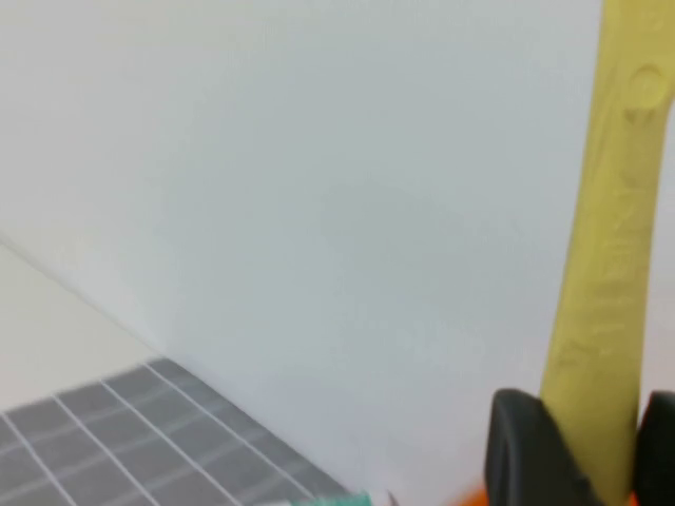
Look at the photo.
[request] Say which is nearer to the lens: the spot at pixel [401, 460] or the spot at pixel [219, 188].
[reply] the spot at pixel [401, 460]
[request] What distance separates the spot at pixel [192, 323] from the spot at pixel [186, 408], in inches?
[reply] 3.2 inches
[request] What's the distance from my viewpoint to the spot at pixel [186, 408], in inches?
[reply] 20.3 inches
[request] Is the separation between the spot at pixel [292, 164] and the camera under 30 inches?
[reply] yes
[request] the spot at pixel [201, 104] or the spot at pixel [192, 323] nearer to camera
[reply] the spot at pixel [201, 104]
